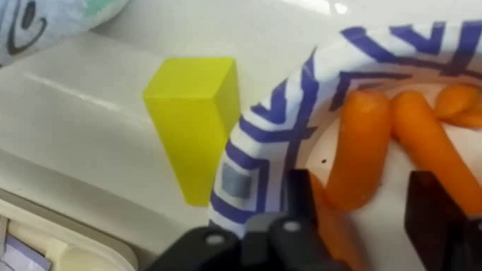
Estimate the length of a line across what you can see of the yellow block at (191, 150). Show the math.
True size: about 6.4 cm
Endpoints: (191, 57), (191, 205)
Size in the image = 205 - 57 = 148 px
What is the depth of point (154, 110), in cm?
19.1
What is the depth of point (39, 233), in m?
0.25
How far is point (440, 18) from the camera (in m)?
0.17
